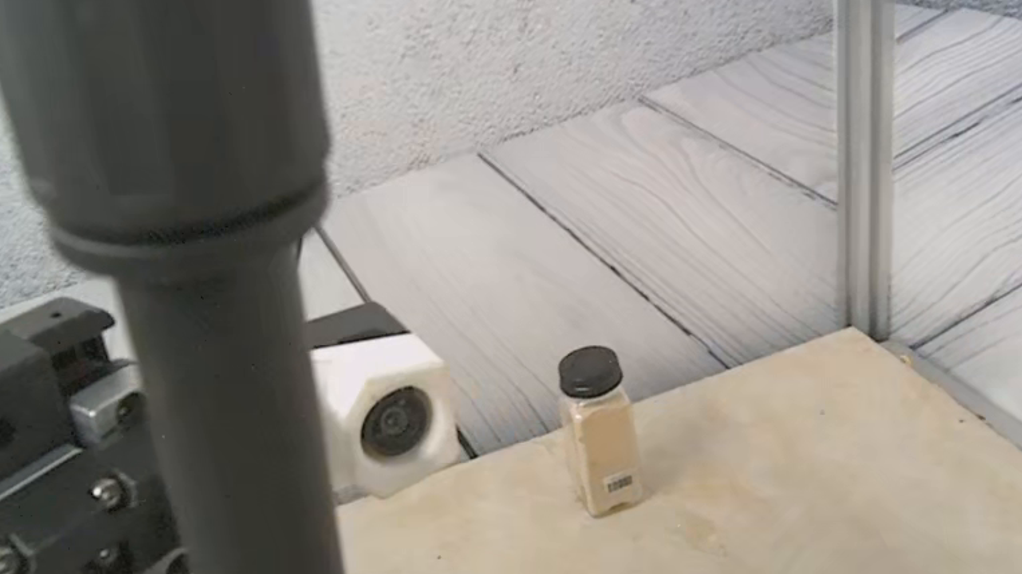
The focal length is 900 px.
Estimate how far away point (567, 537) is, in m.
0.626
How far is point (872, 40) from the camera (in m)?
0.676
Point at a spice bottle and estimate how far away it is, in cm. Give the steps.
Pixel: (599, 428)
Edge pixels: (582, 348), (615, 508)
Size in pixels = sqrt((615 - 582)**2 + (508 - 348)**2) = 163 px
Actual size ~ 11.1 cm
Depth = focal length * actual size / size in pixels = 900 * 11.1 / 163 = 61.3 cm
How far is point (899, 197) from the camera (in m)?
0.720
